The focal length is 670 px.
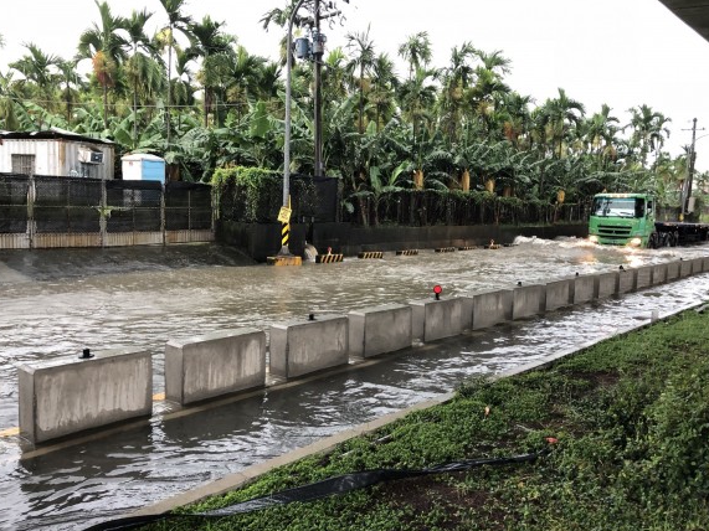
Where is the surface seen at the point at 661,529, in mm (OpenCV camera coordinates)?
(1856, 1596, 4060)

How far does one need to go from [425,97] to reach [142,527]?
38228 mm

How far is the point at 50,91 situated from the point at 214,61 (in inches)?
854

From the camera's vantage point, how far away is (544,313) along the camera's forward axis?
14.0 metres

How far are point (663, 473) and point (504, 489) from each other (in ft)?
3.55

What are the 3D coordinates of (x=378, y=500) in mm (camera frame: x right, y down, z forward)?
(165, 1637, 4687)

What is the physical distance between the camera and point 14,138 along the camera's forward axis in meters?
25.7

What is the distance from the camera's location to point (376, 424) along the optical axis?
6355mm

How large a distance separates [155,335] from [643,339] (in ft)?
25.4

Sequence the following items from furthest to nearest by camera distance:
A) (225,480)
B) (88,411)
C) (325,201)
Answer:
(325,201) → (88,411) → (225,480)

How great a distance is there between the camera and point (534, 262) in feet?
96.1

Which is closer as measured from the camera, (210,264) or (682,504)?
(682,504)

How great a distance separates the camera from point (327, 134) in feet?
102

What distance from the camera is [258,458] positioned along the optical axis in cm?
578

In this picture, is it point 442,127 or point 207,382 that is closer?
point 207,382

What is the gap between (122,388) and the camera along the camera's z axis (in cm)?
658

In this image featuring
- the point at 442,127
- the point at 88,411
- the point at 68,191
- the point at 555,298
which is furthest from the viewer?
the point at 442,127

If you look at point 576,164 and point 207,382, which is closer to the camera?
point 207,382

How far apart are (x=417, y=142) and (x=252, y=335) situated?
3049 cm

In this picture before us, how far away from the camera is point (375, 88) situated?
3779 centimetres

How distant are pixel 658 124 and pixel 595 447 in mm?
81820

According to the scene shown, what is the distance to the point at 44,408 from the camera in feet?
19.6

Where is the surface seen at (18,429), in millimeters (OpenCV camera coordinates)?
(-3133, 1532, 6301)
